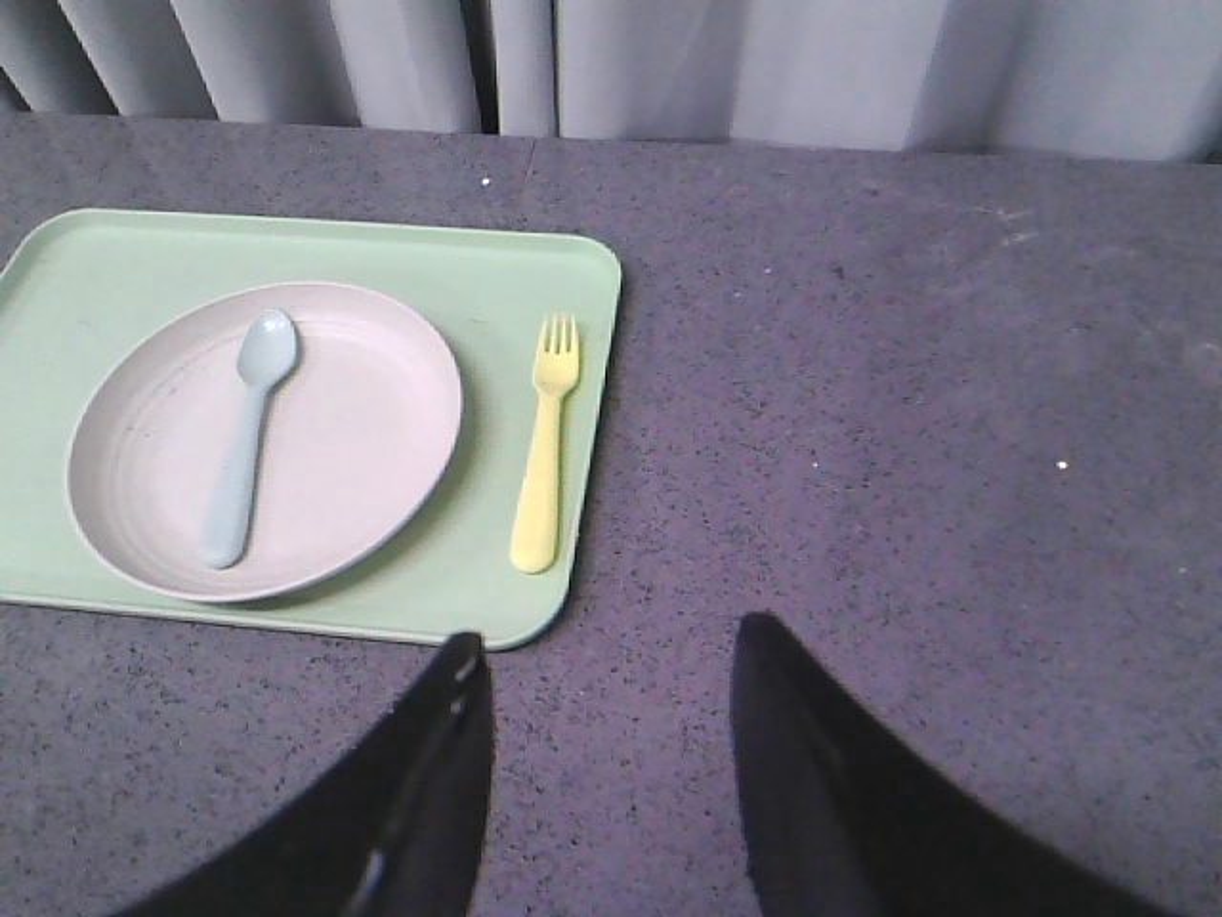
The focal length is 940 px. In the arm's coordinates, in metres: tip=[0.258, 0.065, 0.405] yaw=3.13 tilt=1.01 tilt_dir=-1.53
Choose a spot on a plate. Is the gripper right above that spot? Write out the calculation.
Plate: at (367, 411)
Spot straight below the gripper: below the picture
Error right in the picture ≈ -0.161 m
Error up in the picture ≈ 0.273 m
Picture right, in the arm's axes = (cos(yaw), sin(yaw)) = (cos(3.13), sin(3.13)) = (-1.000, 0.012)
Picture up, in the arm's axes = (-sin(yaw), cos(yaw)) = (-0.012, -1.000)
Move = error right · picture right + error up · picture up = -0.161 · (-1.000, 0.012) + 0.273 · (-0.012, -1.000) = (0.158, -0.275) m
Target = tip + move = (0.258, 0.065) + (0.158, -0.275) = (0.416, -0.210) m
Distance to move = √(0.158² + (-0.275)²) = 0.317 m
Lined up (within 0.02 m)? 0.317 ≥ 0.02, so no
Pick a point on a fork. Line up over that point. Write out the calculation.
Fork: at (558, 352)
Spot straight below the gripper: below the picture
Error right in the picture ≈ -0.060 m
Error up in the picture ≈ 0.308 m
Picture right, in the arm's axes = (cos(yaw), sin(yaw)) = (cos(3.13), sin(3.13)) = (-1.000, 0.012)
Picture up, in the arm's axes = (-sin(yaw), cos(yaw)) = (-0.012, -1.000)
Move = error right · picture right + error up · picture up = -0.060 · (-1.000, 0.012) + 0.308 · (-0.012, -1.000) = (0.056, -0.309) m
Target = tip + move = (0.258, 0.065) + (0.056, -0.309) = (0.314, -0.244) m
Distance to move = √(0.056² + (-0.309)²) = 0.314 m
Lined up already (within 0.02 m)? 0.314 ≥ 0.02, so no
